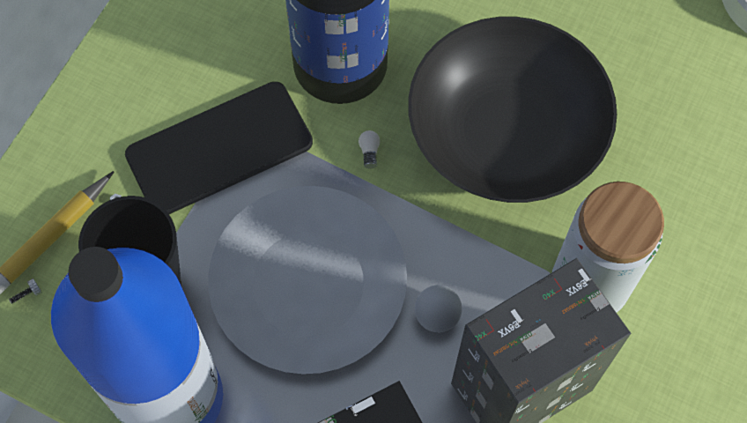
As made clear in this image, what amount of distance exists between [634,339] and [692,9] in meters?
0.336

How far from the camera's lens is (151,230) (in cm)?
102.3

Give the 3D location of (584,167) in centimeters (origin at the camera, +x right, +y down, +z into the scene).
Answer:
(18.3, -3.8, 107.3)

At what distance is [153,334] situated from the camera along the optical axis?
0.791 meters

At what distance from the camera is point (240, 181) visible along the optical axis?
1.102 metres

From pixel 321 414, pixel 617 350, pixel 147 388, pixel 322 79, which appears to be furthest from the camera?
pixel 322 79

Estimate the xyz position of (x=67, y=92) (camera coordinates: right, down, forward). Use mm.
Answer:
(-282, -109, 1138)

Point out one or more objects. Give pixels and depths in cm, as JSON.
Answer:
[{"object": "bulb", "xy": [369, 148], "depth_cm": 109.9}, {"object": "jar", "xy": [615, 238], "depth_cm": 92.3}]

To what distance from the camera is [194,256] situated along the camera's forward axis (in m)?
1.077

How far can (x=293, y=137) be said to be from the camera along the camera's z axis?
111.2 cm

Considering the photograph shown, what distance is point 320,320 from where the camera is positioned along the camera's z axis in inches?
41.37

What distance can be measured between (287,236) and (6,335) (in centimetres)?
25.3

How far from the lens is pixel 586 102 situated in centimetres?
111.1

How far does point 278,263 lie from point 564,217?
0.255m

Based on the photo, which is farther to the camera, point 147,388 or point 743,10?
point 743,10

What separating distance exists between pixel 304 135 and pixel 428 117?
0.370 ft

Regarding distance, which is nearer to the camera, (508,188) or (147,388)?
(147,388)

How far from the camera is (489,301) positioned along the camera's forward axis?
1062mm
